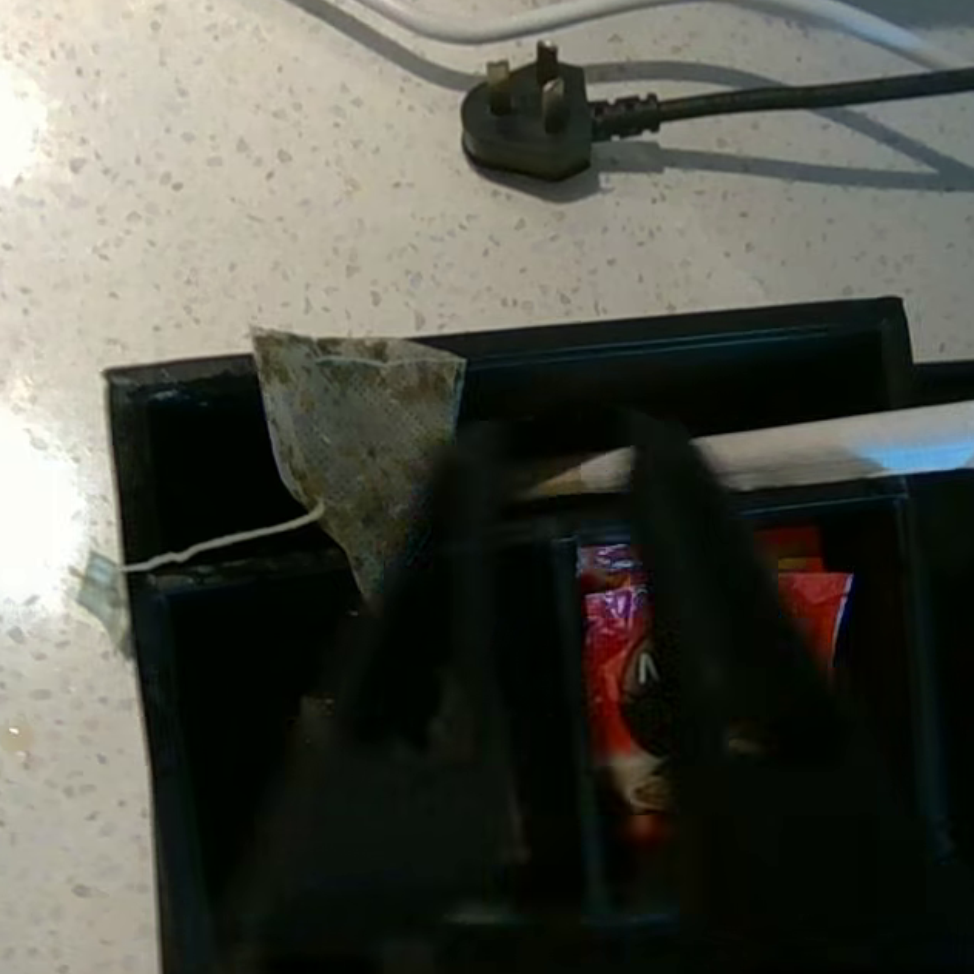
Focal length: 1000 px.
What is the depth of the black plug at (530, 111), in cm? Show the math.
True size ~ 3.7 cm
Endpoints: (461, 116), (590, 108)
Size in pixels = sqrt((590 - 461)**2 + (116 - 108)**2) = 129 px
Depth = focal length * true size / size in pixels = 1000 * 3.7 / 129 = 28.7 cm
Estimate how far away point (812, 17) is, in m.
0.305
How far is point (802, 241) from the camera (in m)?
0.311
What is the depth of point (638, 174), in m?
0.305
